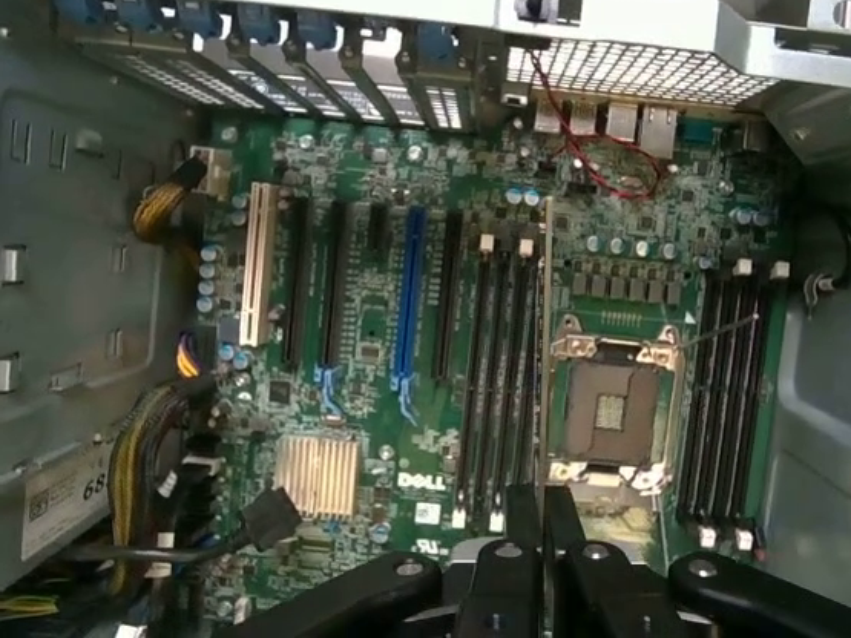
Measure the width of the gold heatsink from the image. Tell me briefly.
About 4.5 cm.
